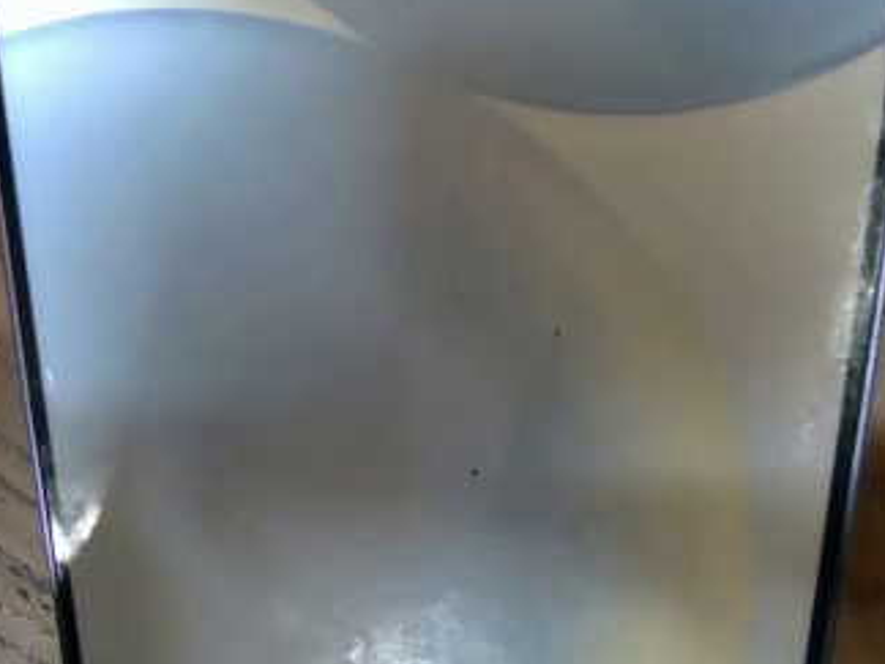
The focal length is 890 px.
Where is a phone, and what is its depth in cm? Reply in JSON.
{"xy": [449, 176], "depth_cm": 7.4}
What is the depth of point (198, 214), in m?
0.08
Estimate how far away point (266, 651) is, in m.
0.09
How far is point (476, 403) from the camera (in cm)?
8.0
